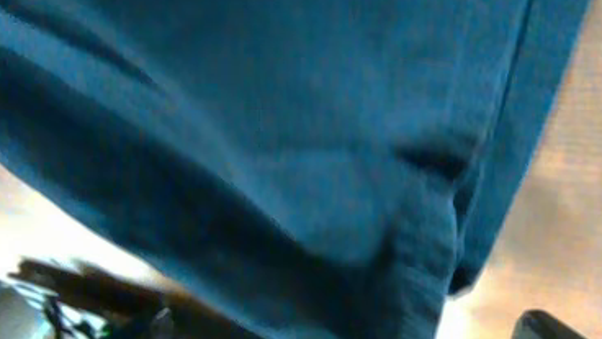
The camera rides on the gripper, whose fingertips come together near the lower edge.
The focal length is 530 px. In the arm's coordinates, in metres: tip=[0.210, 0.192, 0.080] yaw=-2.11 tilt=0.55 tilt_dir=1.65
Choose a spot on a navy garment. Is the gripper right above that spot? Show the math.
Navy garment: at (241, 36)
Where the gripper would land: (482, 77)
Error right in the image ≈ -0.080 m
Error up in the image ≈ -0.005 m, after correcting for the viewing angle (in raw pixels, the point is above the landing spot)
Image right, in the arm's axes = (cos(yaw), sin(yaw)) = (cos(-2.11), sin(-2.11)) = (-0.513, -0.858)
Image up, in the arm's axes = (-sin(yaw), cos(yaw)) = (0.858, -0.513)
Move = error right × image right + error up × image up = -0.080 × (-0.513, -0.858) + (-0.005) × (0.858, -0.513) = (0.037, 0.071) m
New position = tip + move = (0.210, 0.192) + (0.037, 0.071) = (0.247, 0.263) m
Distance to move = √(0.037² + 0.071²) = 0.080 m
Lined up (within 0.02 m)? 0.080 ≥ 0.02, so no
